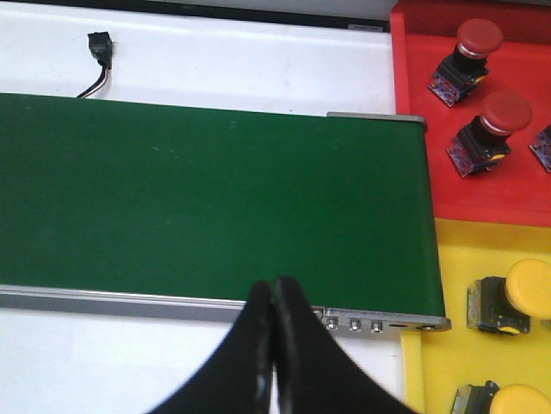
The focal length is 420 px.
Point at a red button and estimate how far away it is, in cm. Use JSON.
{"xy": [479, 34], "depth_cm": 36.2}
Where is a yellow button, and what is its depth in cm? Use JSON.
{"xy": [529, 276], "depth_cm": 26.9}
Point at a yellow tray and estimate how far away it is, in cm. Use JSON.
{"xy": [458, 357], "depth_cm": 31.8}
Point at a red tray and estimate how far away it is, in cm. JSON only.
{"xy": [513, 193], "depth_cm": 38.0}
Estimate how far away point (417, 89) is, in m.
0.432
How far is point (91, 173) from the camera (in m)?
0.305
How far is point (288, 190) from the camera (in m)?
0.303
